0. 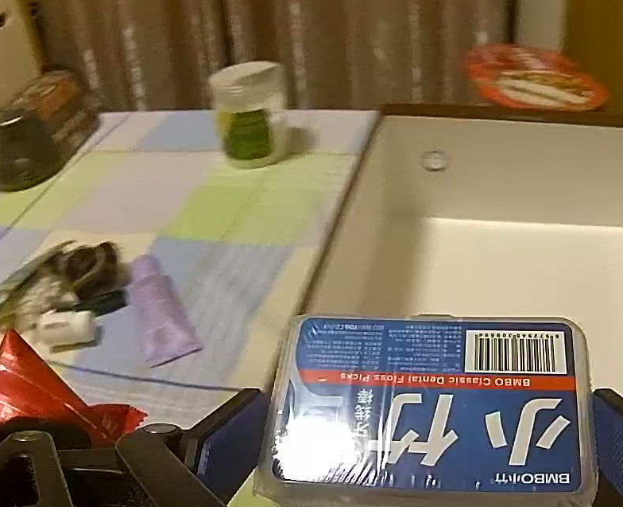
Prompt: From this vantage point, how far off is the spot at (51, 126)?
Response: 28.5 in

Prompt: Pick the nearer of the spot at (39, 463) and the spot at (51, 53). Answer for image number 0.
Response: The spot at (39, 463)

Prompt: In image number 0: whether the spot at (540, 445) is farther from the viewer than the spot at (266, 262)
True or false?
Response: False

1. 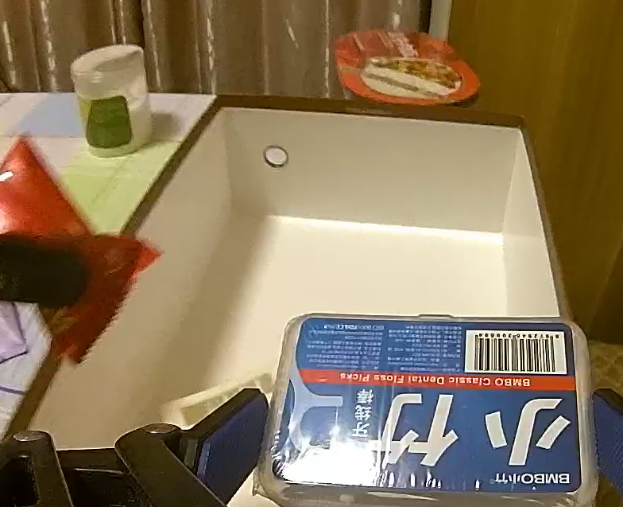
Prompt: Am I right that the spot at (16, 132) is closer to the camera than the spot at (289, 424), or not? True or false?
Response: False

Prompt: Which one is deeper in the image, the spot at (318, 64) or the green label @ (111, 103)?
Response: The spot at (318, 64)

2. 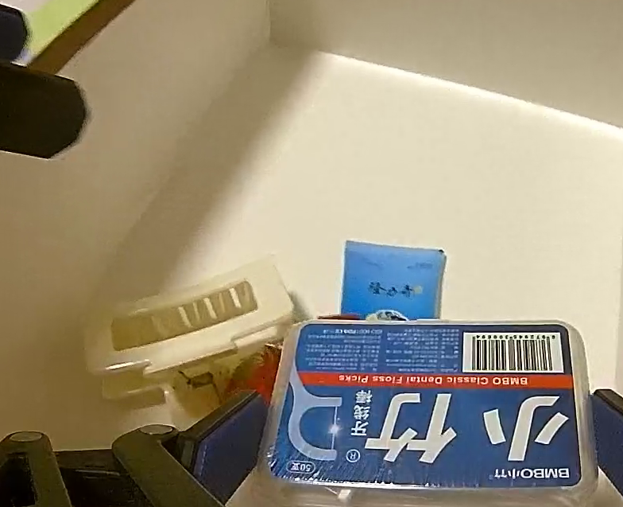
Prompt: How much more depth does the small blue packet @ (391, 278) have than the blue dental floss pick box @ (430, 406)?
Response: 5.4 in

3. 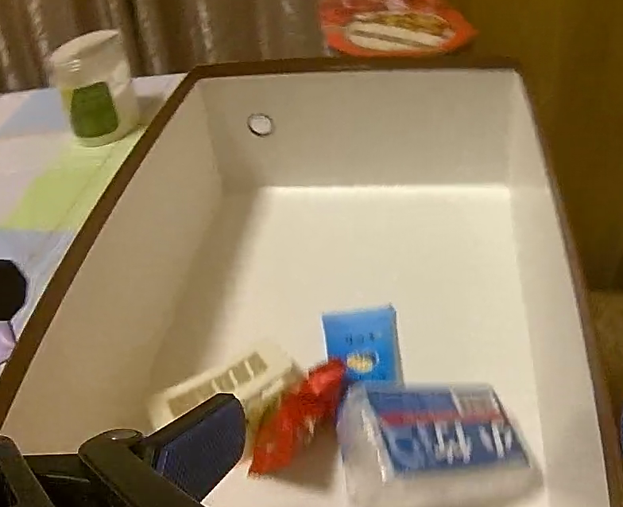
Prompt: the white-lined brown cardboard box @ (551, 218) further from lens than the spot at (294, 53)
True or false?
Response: False

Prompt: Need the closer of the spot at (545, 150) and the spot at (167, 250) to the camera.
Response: The spot at (545, 150)

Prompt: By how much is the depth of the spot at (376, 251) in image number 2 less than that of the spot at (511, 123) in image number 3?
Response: 5.6 in

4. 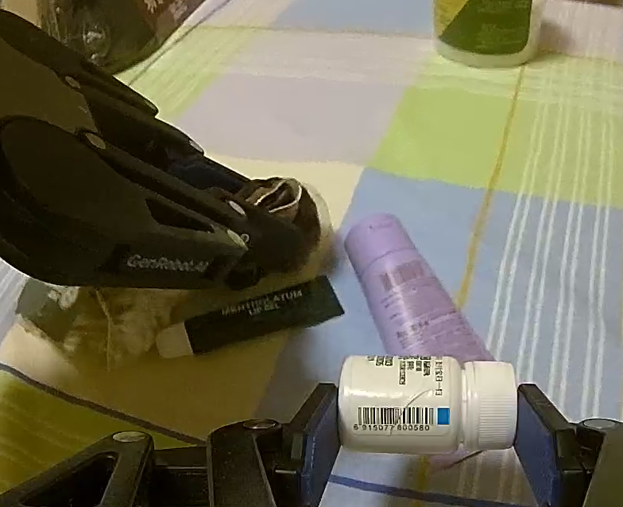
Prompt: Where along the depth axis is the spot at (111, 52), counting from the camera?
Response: 17.5 in

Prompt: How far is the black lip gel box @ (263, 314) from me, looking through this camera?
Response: 10.2 in

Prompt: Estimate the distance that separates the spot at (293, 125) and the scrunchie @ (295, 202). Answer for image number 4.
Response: 5.3 in

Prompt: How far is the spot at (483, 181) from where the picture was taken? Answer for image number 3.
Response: 18.0 in

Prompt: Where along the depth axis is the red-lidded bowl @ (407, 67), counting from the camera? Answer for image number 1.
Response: 21.9 in

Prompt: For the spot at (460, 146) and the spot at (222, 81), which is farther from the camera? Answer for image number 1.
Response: The spot at (222, 81)

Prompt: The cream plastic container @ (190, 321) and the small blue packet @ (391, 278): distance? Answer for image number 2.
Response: 3.6 in

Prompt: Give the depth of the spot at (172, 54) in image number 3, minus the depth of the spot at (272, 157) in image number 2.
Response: 51.7 in

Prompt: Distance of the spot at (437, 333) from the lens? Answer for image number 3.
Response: 14.3 in

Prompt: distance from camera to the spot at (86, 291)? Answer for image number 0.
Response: 19.7 in

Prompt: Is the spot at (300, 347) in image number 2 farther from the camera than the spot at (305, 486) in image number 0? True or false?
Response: True

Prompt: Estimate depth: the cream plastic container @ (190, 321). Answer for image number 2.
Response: 9.0 in

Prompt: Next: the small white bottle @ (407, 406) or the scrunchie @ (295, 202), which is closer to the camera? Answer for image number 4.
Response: The small white bottle

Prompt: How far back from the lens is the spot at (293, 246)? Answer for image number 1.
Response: 19.5 in

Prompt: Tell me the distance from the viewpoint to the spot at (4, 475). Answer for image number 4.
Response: 8.8 in

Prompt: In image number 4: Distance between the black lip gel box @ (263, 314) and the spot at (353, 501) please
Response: 3.6 in

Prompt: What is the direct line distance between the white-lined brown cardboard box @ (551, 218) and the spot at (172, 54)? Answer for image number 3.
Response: 61.2 in

